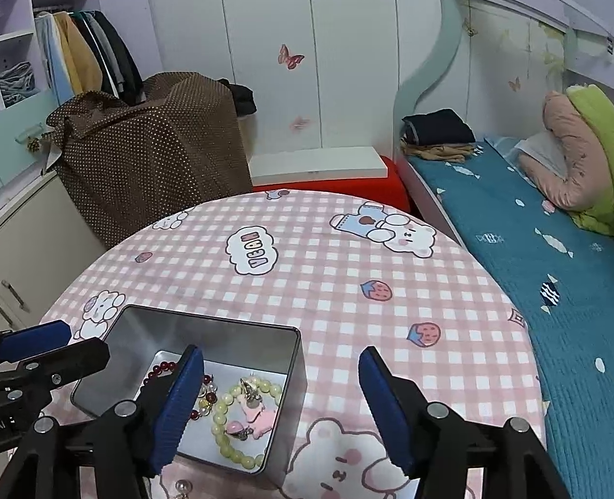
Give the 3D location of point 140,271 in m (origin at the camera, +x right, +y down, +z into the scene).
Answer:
(-0.213, 0.026, 0.342)

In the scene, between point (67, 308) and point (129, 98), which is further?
point (129, 98)

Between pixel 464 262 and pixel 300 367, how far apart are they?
9.23 inches

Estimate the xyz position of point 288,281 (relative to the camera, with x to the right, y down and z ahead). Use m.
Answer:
(-0.019, 0.033, 0.311)

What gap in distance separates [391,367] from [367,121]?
1.423m

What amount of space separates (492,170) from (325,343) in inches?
51.26

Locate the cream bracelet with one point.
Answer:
(221, 438)

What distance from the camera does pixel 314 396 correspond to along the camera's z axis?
20.8cm

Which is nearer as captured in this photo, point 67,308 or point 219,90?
point 67,308

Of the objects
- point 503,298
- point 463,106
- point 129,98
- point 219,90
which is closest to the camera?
point 503,298

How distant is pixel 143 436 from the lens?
0.187 feet

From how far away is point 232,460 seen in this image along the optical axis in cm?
16.7

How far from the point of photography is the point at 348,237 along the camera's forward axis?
1.188 ft

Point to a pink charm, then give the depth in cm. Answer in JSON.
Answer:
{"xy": [263, 426], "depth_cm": 18.7}

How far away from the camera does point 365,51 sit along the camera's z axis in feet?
3.885

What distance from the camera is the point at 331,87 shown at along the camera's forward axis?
130.6cm

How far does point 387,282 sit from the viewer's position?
299 mm

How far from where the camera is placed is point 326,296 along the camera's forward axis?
0.953 ft

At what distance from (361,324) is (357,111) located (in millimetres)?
1369
